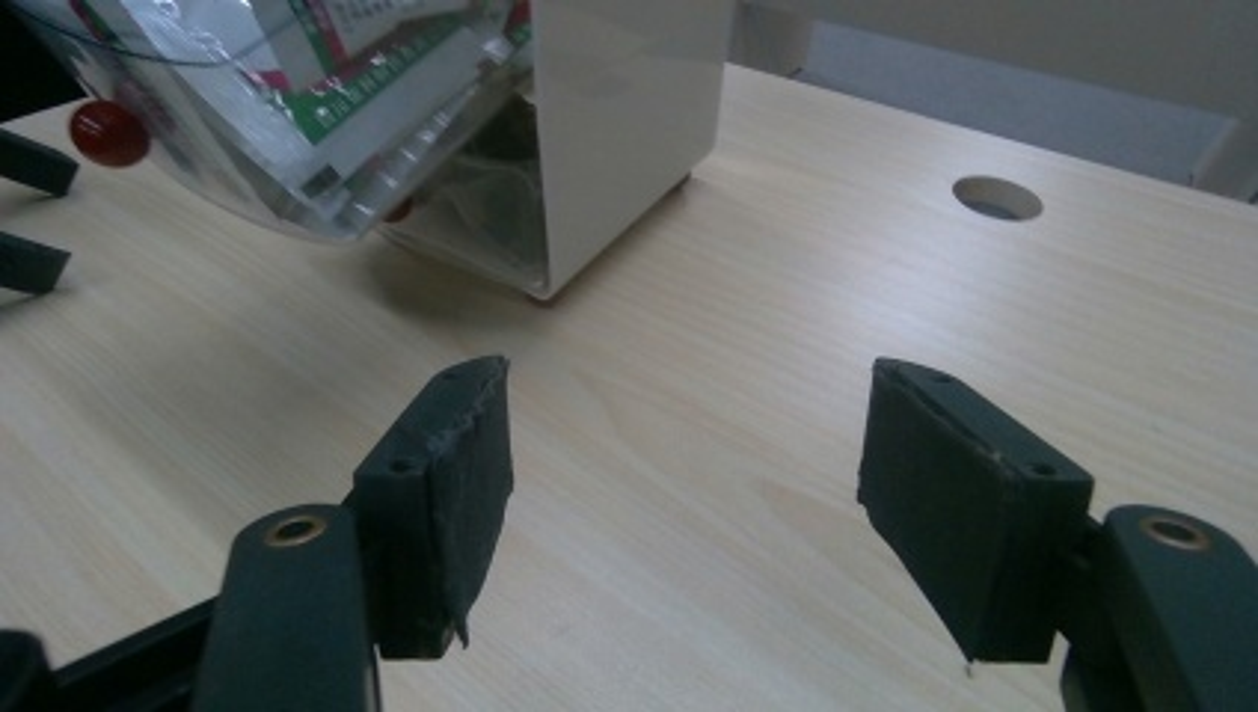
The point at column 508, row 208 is 0.060 metres above the table.
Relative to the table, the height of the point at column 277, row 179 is 0.109 metres.
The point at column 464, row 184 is 0.067 metres above the table.
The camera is 0.197 metres above the table.
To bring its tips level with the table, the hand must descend 0.112 metres.
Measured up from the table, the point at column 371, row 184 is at 0.101 metres.
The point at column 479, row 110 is 0.106 metres above the table.
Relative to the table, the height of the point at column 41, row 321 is 0.000 metres.
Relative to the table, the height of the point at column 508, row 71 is 0.113 metres.
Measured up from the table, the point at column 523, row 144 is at 0.087 metres.
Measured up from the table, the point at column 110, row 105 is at 0.119 metres.
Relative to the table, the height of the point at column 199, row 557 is 0.000 metres.
